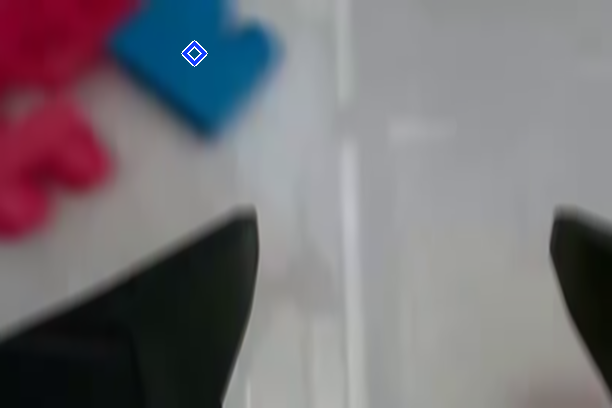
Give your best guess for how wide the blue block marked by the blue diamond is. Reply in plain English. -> It measures about 2.5 inches.
